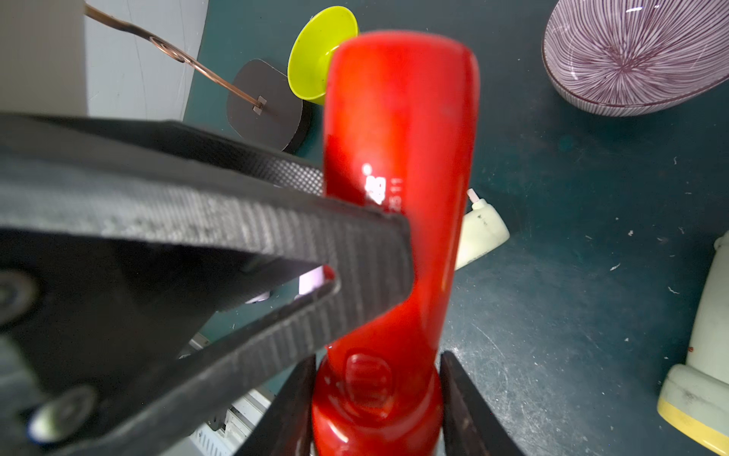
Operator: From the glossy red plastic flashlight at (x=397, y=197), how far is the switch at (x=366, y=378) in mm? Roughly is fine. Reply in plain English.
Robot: The Euclidean distance from the glossy red plastic flashlight at (x=397, y=197) to the switch at (x=366, y=378) measures 45 mm.
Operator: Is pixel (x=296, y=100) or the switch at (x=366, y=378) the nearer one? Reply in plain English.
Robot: In the depth comparison of pixel (x=296, y=100) and the switch at (x=366, y=378), the closer one is the switch at (x=366, y=378).
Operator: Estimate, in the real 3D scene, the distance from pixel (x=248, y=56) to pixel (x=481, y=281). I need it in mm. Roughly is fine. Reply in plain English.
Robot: A straight line from pixel (x=248, y=56) to pixel (x=481, y=281) would be 561 mm long.
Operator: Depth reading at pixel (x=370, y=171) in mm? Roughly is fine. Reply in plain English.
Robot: Pixel (x=370, y=171) is at a depth of 53 mm.
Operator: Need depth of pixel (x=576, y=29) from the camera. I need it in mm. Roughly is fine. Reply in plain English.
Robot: Seen from the camera, pixel (x=576, y=29) lies at a depth of 192 mm.
